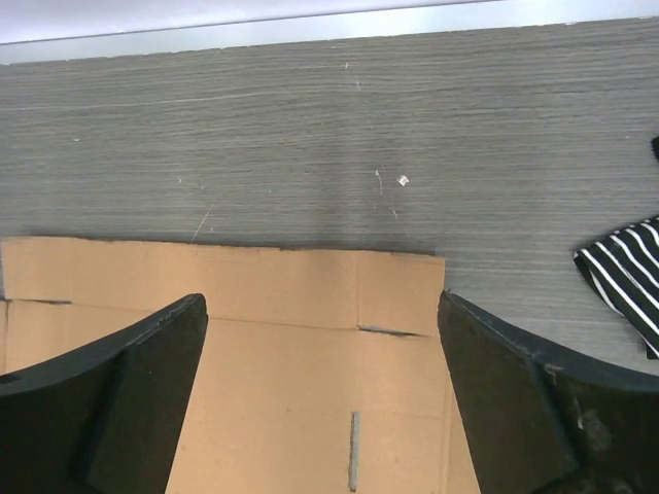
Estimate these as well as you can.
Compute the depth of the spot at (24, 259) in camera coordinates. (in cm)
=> Looks like 36.2 cm.
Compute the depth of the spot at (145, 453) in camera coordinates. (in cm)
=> Looks like 10.0 cm.
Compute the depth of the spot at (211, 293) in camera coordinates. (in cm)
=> Looks like 32.2 cm.
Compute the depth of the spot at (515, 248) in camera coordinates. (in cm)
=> Looks like 27.4 cm.
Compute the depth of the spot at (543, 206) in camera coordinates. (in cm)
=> Looks like 27.1 cm.
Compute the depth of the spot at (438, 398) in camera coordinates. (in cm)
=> Looks like 28.5 cm.
